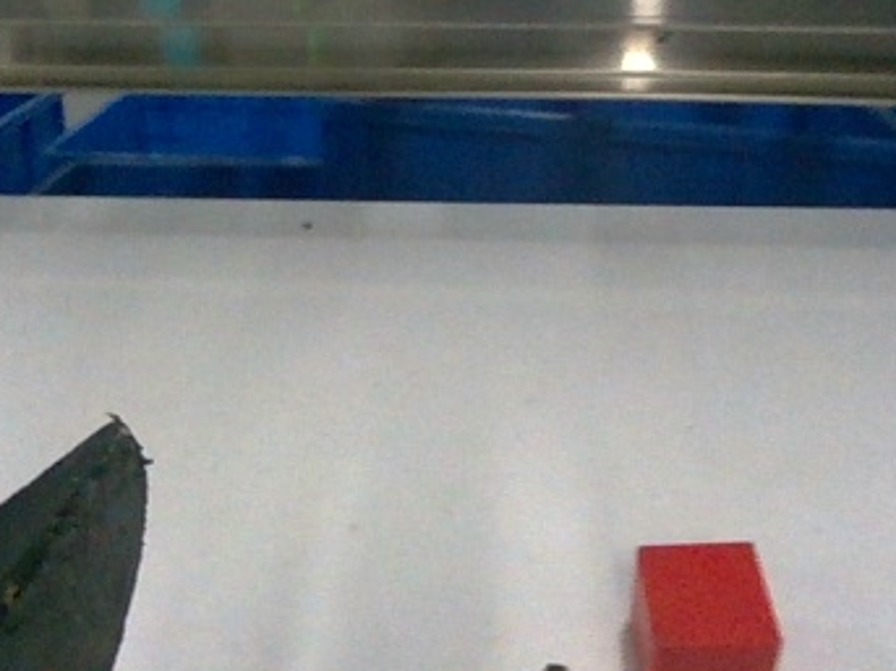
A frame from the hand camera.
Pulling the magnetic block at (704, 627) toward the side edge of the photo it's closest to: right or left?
right
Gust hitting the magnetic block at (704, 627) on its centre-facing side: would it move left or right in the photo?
right
